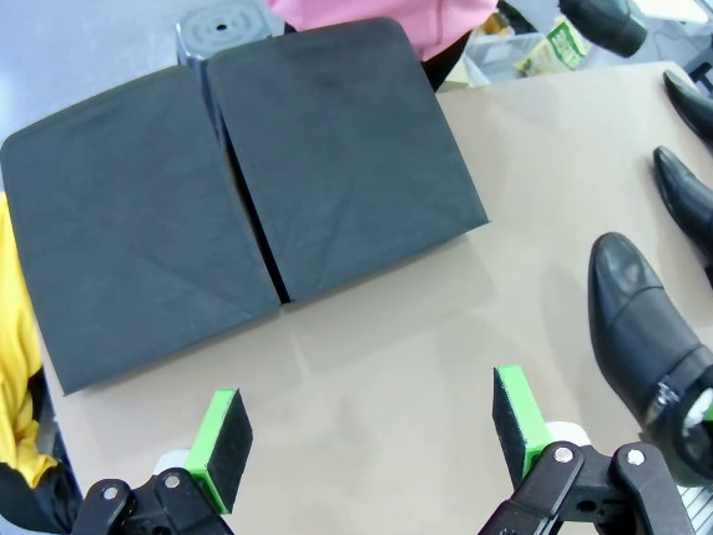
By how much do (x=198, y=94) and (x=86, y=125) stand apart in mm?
112

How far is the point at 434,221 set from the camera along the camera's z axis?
0.430 metres

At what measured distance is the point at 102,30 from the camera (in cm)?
168.0

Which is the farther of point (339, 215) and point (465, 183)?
point (465, 183)

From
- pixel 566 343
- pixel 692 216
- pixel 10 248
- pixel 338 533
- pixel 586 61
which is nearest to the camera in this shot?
pixel 338 533

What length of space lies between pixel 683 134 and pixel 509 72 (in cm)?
141.2

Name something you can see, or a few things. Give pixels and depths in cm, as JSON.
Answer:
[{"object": "stand", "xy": [238, 193], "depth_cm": 39.6}]

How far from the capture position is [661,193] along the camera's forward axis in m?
0.583

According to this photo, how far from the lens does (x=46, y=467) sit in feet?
2.213

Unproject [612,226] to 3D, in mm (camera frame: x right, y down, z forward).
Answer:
(346, -55, 543)

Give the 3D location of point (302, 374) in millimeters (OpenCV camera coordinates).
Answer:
(-52, 103, 425)

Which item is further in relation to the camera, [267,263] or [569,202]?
[569,202]

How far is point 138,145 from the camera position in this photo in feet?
1.207

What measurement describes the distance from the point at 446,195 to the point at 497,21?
1716 millimetres

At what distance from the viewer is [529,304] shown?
48.5 centimetres

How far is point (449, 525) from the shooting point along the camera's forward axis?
39.0 centimetres

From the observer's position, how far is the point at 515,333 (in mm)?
470

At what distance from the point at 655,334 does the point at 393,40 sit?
39.3 centimetres
